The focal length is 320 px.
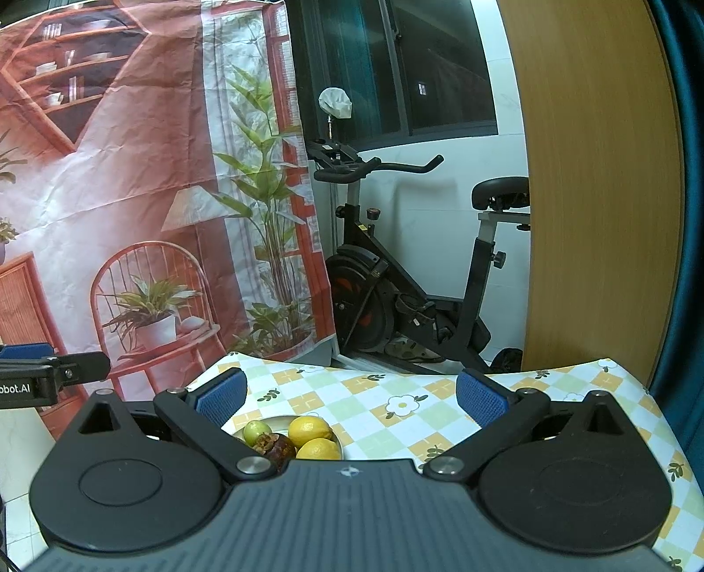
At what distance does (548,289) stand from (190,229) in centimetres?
97.4

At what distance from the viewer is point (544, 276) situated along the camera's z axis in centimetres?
54.7

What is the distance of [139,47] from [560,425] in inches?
47.17

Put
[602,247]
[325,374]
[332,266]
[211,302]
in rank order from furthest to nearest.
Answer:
[332,266], [211,302], [325,374], [602,247]

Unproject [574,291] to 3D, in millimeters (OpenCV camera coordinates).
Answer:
(419, 3, 509)

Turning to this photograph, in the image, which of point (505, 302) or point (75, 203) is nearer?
point (75, 203)

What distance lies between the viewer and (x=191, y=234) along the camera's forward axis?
0.931m

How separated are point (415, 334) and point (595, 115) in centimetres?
102.6

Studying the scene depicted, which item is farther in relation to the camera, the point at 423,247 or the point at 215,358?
the point at 423,247

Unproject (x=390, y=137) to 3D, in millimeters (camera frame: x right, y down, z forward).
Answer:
(201, -738, 1471)

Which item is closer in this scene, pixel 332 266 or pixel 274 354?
pixel 274 354

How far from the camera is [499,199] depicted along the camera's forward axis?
0.813 metres

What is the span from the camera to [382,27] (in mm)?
1293

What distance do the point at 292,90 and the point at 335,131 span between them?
612mm

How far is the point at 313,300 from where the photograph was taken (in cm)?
130.7

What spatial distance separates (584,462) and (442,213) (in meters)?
1.347

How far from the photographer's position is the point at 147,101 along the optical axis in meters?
0.726

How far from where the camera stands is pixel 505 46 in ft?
2.746

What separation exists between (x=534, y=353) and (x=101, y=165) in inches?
47.23

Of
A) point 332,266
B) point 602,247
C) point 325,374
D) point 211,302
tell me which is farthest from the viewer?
point 332,266

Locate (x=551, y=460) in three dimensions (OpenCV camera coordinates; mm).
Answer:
(40, 34, 50)

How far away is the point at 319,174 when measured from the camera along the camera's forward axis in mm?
1071

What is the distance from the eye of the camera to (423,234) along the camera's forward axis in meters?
1.403
